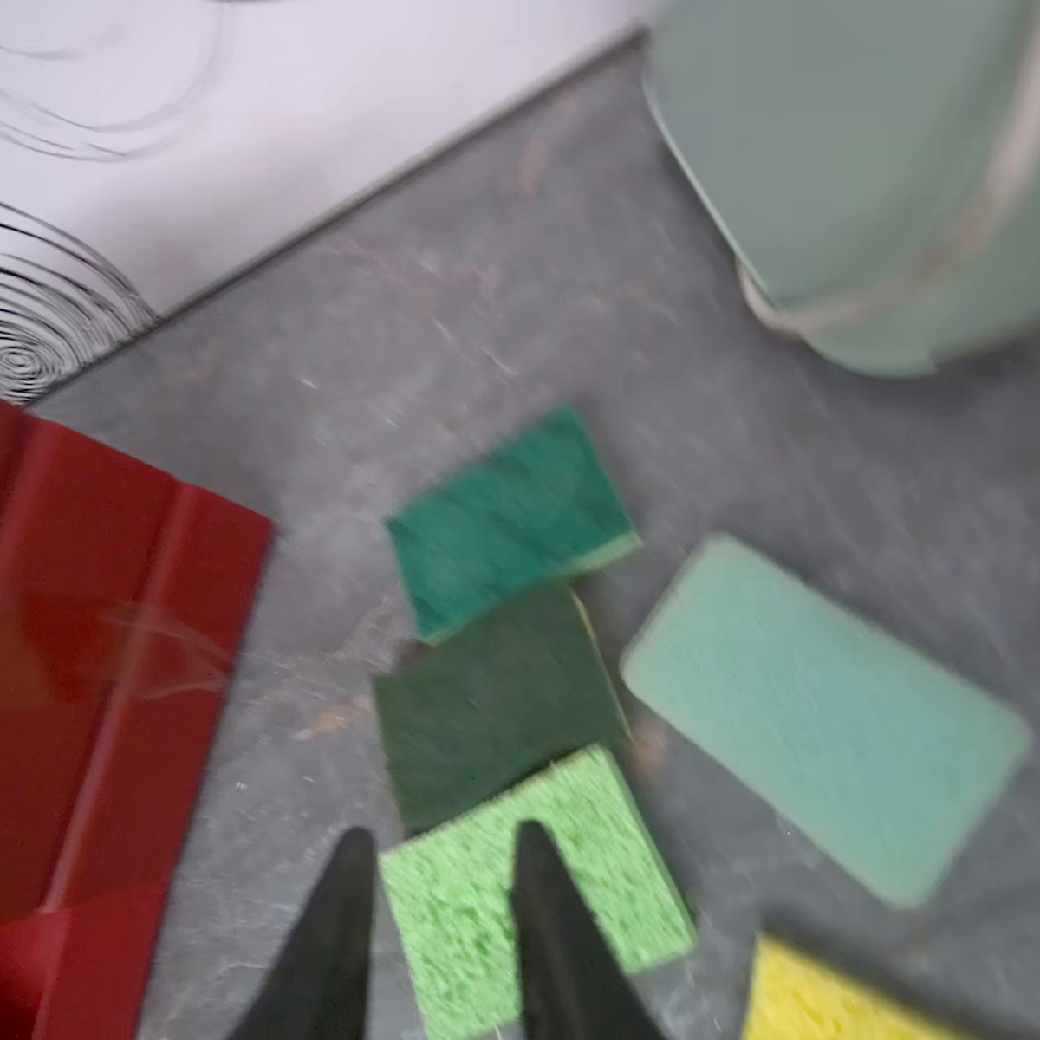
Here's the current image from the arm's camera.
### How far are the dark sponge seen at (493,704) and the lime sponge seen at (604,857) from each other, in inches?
~2.8 in.

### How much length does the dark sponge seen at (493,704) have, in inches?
~4.4 in.

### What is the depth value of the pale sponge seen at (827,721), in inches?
~8.1 in.

